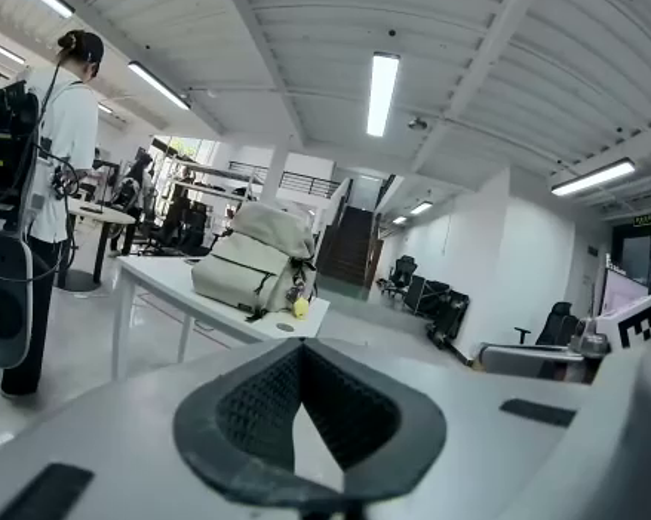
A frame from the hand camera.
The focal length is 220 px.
| depth of the spot at (389, 74) | 1.43 metres. |
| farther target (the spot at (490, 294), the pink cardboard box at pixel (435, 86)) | Not in this picture. |
| farthest of the spot at (236, 46) and the spot at (381, 142) | The spot at (381, 142). |
